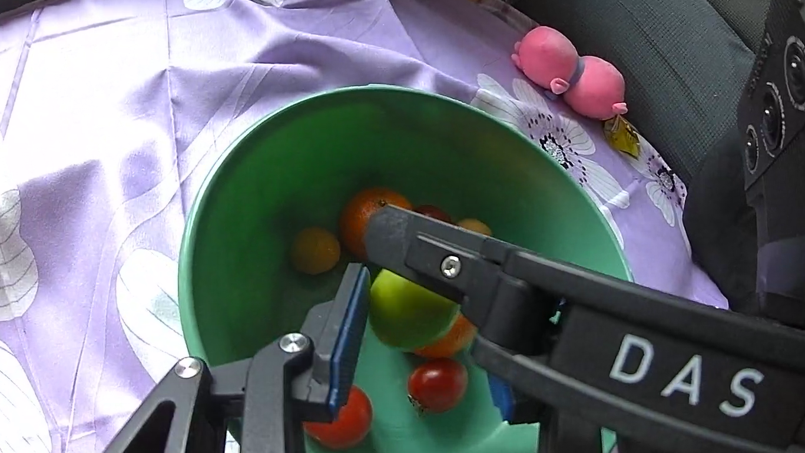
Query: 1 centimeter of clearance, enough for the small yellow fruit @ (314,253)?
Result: no
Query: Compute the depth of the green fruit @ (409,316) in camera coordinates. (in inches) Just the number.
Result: 4.5
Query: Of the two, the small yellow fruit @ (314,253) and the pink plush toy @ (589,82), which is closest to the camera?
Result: small yellow fruit
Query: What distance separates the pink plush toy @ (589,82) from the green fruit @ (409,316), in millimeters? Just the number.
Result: 445
